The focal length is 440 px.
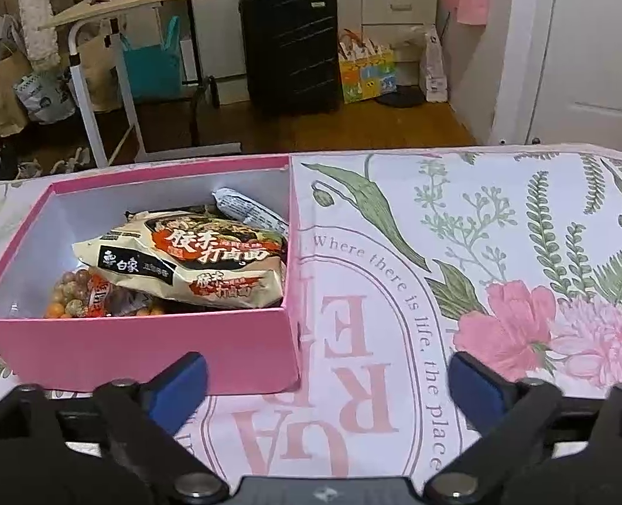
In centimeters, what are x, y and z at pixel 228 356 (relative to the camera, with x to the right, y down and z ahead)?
(-6.2, 7.7, 31.5)

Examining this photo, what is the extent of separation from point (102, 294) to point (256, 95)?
1435 mm

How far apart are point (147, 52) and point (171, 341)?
1.39 metres

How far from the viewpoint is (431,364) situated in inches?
14.18

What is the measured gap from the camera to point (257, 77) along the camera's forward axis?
157.4 centimetres

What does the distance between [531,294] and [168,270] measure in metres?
0.35

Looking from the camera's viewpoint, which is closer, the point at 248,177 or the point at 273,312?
the point at 273,312

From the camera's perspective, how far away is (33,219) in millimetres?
401

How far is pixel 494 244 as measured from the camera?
18.58 inches

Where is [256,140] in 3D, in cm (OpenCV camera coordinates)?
(-20.1, -41.5, 157.0)

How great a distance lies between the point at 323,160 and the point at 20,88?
1431mm

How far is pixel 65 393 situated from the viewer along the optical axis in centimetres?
35.9

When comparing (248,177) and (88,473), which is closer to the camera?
(88,473)

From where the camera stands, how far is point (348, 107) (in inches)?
69.04

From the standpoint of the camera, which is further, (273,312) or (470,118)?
(470,118)

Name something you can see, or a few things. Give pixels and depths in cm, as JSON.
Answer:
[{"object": "floral bedspread", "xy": [522, 258], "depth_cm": 45.1}, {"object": "crinkly cream instant-noodle packet", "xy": [194, 261], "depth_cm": 32.2}, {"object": "pink box", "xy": [142, 346], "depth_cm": 30.7}, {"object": "silvery wrapper", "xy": [247, 208], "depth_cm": 46.0}]

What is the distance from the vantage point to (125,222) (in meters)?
0.48

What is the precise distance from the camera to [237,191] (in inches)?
18.00
